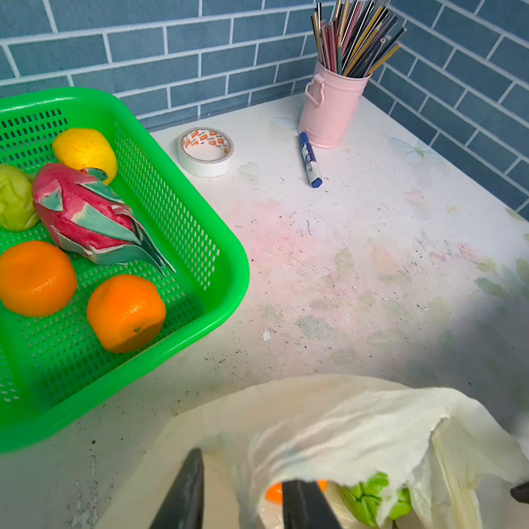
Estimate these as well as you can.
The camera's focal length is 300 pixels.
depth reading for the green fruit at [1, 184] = 337mm.
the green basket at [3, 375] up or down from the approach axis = Down.
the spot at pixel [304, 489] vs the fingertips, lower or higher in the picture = Lower.
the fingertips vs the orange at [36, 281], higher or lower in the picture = Lower.
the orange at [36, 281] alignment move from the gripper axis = Left 201mm, down 39mm.
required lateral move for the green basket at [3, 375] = Left.
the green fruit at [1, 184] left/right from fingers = Left 269mm.
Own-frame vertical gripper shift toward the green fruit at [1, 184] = Up.
